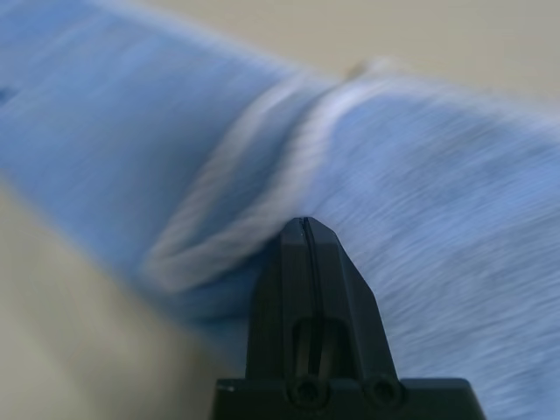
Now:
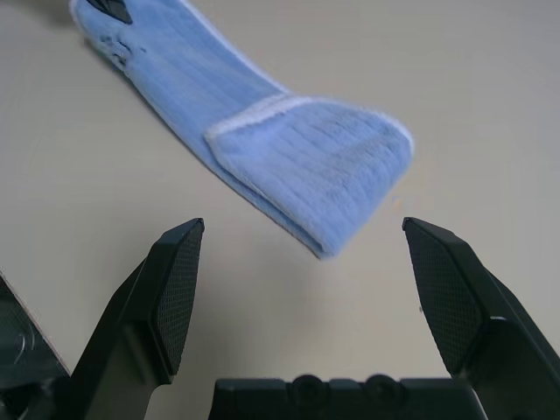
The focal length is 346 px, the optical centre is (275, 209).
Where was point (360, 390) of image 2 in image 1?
on the gripper
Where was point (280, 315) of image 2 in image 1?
out of view
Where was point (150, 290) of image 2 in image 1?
on the gripper
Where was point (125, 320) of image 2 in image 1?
on the gripper
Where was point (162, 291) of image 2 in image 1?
on the gripper
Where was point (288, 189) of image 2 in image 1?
out of view
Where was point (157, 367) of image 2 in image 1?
on the gripper
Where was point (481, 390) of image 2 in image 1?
on the gripper
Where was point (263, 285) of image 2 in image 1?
out of view
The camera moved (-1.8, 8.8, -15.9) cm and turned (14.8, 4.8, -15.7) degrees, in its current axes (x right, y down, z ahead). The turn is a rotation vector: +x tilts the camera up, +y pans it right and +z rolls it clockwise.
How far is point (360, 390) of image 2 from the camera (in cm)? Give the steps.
Same point in image 1: it moves with the camera, so can't triangulate
Depth by eye ≈ 6.0 cm
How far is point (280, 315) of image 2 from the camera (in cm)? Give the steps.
Same point in image 1: out of view, so can't triangulate
Depth by eye ≈ 20.9 cm
